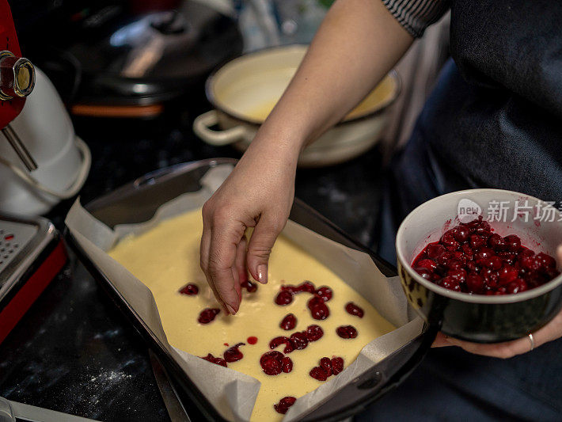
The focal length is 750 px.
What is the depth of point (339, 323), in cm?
74.1
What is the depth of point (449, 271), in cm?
59.0
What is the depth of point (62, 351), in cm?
72.5
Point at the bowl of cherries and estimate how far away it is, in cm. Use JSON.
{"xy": [484, 264], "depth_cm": 59.6}
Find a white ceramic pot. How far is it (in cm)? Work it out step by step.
Pixel: (264, 89)
Edges: (207, 93), (385, 123)
Apparent span = sqrt((385 - 207)^2 + (123 - 93)^2) = 181 px
Real span ≈ 23.7 cm
Depth = focal length * real span / apparent span = 750 * 23.7 / 181 = 98.2 cm
